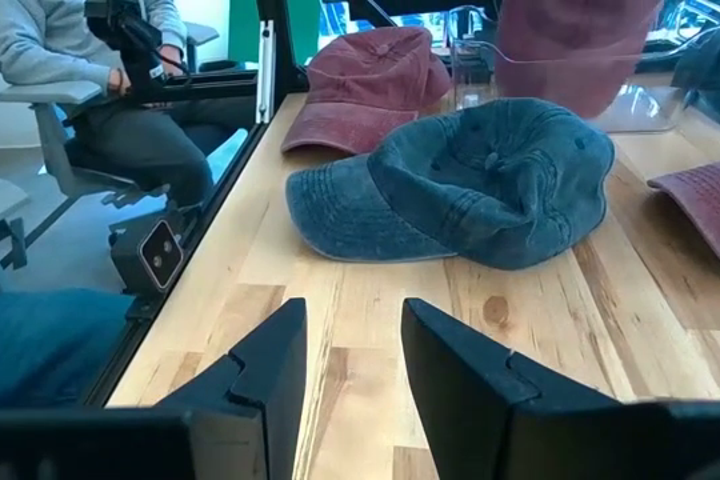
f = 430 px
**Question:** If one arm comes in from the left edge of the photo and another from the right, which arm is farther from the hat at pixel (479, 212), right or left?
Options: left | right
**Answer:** left

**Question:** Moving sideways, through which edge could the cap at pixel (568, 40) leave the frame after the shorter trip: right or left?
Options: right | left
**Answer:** right

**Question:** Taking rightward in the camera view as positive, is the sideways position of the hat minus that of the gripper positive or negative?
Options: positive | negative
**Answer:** positive

